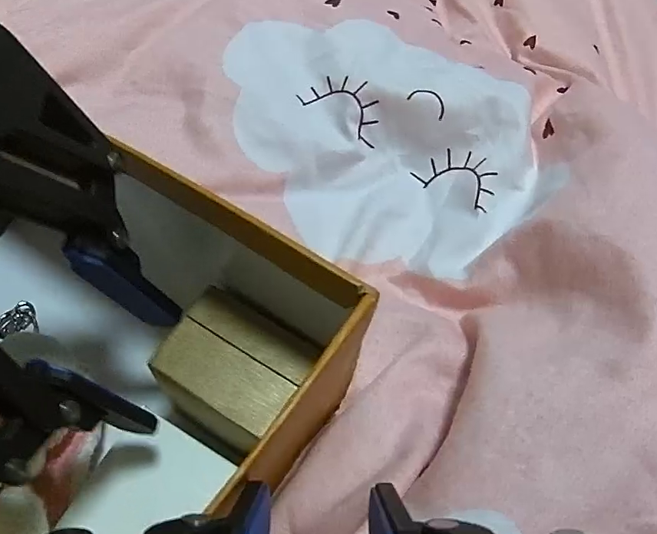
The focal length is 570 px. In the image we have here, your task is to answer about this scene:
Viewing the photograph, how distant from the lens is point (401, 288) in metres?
0.306

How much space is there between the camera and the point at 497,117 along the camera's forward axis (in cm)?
33.7

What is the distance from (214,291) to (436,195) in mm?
163

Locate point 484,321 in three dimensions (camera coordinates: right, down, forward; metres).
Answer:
(0.074, 0.025, 0.265)

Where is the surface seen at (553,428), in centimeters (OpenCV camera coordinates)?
(8.2, 5.7, 19.2)

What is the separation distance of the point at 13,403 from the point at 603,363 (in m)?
0.204

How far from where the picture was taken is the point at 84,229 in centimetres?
17.7

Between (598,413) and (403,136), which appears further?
(403,136)

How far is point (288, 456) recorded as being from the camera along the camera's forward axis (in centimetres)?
19.0

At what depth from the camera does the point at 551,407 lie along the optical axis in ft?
0.650

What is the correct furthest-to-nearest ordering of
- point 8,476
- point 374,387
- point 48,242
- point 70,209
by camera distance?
point 48,242, point 374,387, point 70,209, point 8,476

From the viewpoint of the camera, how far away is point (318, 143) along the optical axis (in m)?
0.341

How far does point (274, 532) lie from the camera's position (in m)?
0.216

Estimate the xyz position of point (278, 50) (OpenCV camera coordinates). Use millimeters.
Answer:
(-31, -143, 357)

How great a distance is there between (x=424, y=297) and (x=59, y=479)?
0.200 m

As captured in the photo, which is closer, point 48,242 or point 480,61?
point 48,242

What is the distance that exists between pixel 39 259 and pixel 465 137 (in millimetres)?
256

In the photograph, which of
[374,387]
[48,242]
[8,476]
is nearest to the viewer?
[8,476]

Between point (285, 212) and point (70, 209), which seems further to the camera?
point (285, 212)

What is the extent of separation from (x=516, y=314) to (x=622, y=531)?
11.2cm

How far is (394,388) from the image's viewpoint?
0.250 meters

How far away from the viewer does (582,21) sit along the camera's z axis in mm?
459

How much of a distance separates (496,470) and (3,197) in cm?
18.7
